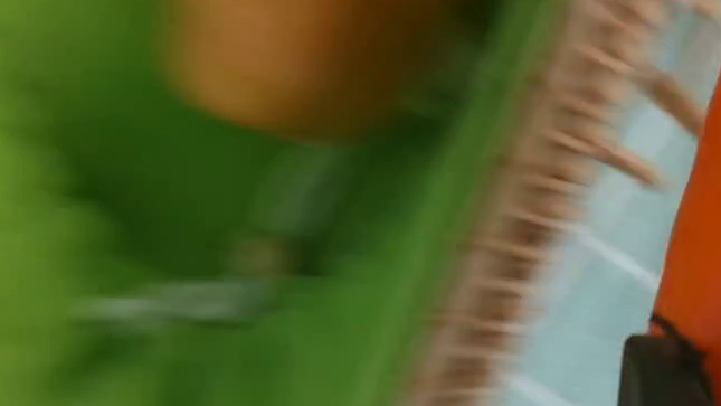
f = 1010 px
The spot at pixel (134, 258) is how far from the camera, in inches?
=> 10.7 in.
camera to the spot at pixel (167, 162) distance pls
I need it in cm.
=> 27.7 cm.
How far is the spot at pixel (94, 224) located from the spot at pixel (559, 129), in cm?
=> 14.4 cm.
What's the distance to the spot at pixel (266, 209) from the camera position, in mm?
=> 278 mm.
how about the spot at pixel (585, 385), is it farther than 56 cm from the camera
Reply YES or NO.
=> NO.
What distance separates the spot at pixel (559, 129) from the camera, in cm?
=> 17.0 cm.
